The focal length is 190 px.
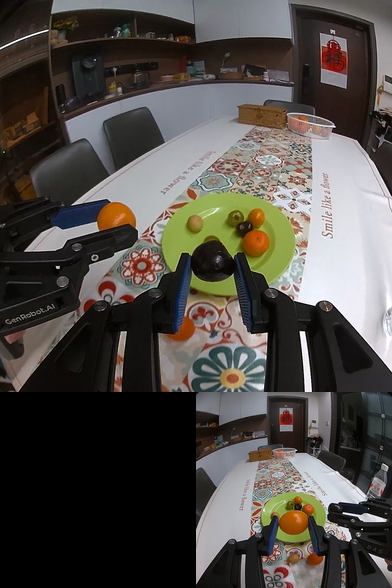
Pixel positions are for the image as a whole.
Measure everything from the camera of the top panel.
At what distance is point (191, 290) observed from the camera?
238 mm

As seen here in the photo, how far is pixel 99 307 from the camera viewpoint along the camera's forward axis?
63 mm

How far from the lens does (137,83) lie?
1390mm

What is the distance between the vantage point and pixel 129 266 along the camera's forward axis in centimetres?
28.2

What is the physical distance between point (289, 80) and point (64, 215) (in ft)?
7.075

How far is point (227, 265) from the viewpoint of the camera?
0.346 feet

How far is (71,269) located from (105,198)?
17.20 inches

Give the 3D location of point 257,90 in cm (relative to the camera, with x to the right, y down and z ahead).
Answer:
(58.9, -107.8, 157.6)

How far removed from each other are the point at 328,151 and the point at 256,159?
0.346 m

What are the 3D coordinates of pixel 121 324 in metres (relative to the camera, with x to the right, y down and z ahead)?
(-0.033, 0.053, 0.060)

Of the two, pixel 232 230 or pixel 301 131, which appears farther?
pixel 301 131

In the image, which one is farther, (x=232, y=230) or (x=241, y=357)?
(x=232, y=230)

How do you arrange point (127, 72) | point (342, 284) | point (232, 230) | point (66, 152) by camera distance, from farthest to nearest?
point (127, 72)
point (66, 152)
point (232, 230)
point (342, 284)

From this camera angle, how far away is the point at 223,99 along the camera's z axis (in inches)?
71.08

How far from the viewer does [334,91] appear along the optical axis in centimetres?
142.8

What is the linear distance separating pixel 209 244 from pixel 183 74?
226.1 centimetres

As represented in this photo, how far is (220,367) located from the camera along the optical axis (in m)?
0.143
